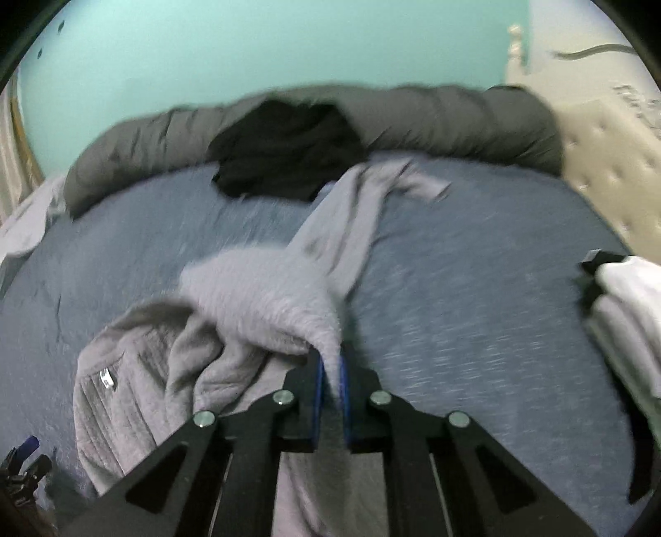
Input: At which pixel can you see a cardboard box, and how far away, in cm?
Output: I don't see any cardboard box in this image.
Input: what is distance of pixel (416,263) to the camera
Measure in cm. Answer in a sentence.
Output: It's roughly 32.3 cm from the lens.
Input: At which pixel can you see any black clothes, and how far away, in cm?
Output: (285,153), 46.5 cm
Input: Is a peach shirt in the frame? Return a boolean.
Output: False
